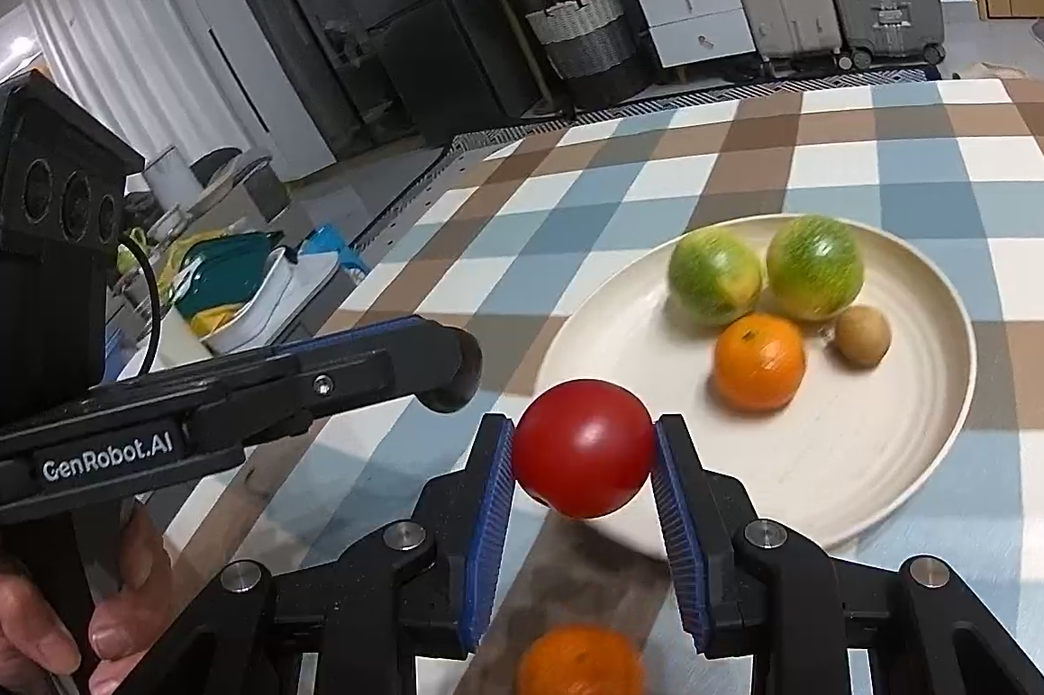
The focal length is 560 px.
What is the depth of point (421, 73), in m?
2.32
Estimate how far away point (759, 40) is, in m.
1.82
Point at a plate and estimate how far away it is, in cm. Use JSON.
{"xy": [827, 463], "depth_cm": 20.3}
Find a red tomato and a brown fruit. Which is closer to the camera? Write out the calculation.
Red tomato: at (582, 455), depth ~ 11.2 cm
Brown fruit: at (862, 329), depth ~ 22.2 cm
Compare the depths: 11.2 < 22.2
Closer to the camera: red tomato
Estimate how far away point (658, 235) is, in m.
0.39
